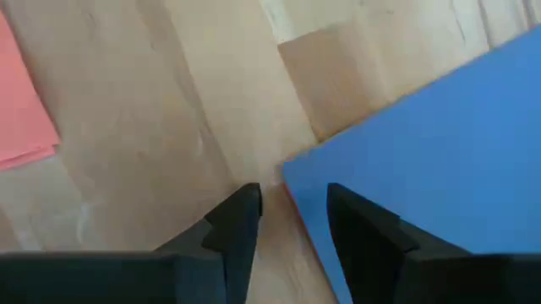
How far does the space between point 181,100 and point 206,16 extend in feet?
0.11

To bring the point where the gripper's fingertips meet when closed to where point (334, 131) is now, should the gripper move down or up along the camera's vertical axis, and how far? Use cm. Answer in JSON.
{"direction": "up", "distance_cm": 2.8}

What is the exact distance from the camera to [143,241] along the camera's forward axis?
0.09 meters

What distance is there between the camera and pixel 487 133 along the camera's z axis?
0.15 m

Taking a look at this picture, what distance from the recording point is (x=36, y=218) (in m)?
0.08

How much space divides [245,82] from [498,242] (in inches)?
6.48

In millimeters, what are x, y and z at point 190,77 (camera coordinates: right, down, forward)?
(-29, -27, 99)

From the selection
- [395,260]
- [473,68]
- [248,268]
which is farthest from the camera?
[473,68]

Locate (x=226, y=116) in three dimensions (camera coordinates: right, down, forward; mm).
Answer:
(-17, -14, 103)

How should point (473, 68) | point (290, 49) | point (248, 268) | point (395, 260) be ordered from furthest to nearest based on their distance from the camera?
point (473, 68) > point (290, 49) > point (248, 268) > point (395, 260)

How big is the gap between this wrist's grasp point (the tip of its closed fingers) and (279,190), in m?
0.008

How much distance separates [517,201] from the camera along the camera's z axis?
0.16 m

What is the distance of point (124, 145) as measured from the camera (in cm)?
9.1

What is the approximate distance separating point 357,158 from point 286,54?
0.05m

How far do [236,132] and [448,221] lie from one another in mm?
118

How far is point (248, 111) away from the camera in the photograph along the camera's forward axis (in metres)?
0.11

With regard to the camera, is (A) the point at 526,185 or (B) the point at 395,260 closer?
(B) the point at 395,260

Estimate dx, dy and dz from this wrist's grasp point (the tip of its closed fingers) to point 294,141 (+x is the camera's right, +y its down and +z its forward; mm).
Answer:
(0, -23, 4)

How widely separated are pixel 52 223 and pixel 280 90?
0.09 m

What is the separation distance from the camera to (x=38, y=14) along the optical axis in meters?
0.08

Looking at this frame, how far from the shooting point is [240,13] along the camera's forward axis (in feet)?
0.35

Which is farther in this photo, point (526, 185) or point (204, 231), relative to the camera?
point (526, 185)

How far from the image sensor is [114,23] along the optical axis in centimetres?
9.0

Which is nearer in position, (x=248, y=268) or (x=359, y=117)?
(x=248, y=268)

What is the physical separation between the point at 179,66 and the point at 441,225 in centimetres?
14.3

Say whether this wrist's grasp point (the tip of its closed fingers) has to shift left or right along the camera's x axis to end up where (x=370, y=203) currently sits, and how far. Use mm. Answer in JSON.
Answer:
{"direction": "right", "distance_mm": 21}

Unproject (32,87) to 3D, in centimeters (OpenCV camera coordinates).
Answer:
(-7.2, -2.0, 8.2)
